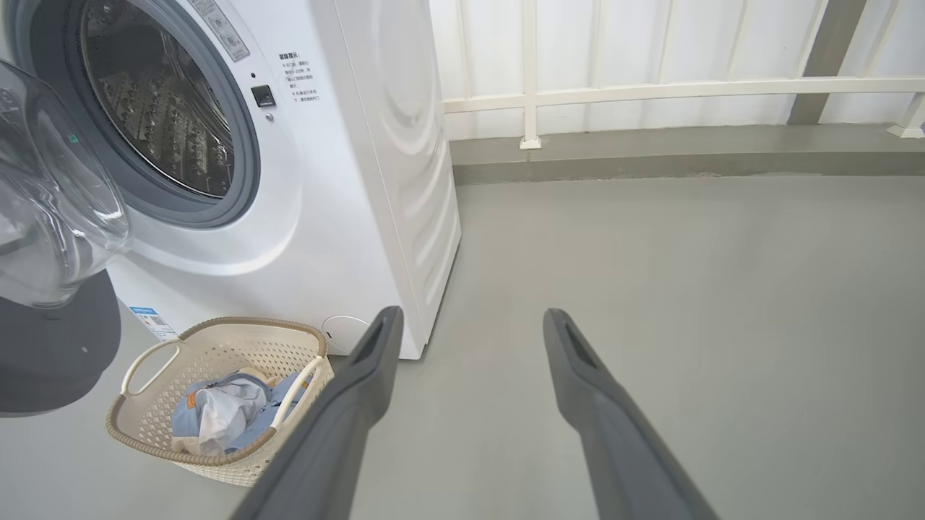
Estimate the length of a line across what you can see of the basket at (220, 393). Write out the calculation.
Real span ≈ 24.2 cm
Opposite edges: (189, 470), (252, 317)
Span in the image = √((252 - 189)² + (470 - 317)²) = 165 px
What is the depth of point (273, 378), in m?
0.60
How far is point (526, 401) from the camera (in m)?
0.54
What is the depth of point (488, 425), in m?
0.52
